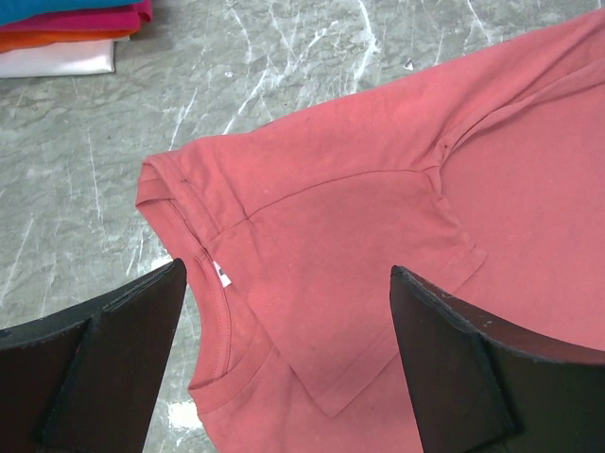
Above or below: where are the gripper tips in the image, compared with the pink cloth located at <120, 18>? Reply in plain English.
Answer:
In the image, the gripper tips are below the pink cloth located at <120, 18>.
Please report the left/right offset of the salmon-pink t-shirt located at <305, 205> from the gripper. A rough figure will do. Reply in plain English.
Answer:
Should be 8 millimetres right.
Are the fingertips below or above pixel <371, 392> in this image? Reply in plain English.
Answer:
In the image, the fingertips are above pixel <371, 392>.
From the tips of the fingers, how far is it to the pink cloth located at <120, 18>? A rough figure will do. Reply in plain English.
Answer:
The pink cloth located at <120, 18> is 304 millimetres away.
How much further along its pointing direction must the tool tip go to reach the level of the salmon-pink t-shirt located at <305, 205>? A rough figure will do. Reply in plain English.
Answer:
147 millimetres from the fingertips.
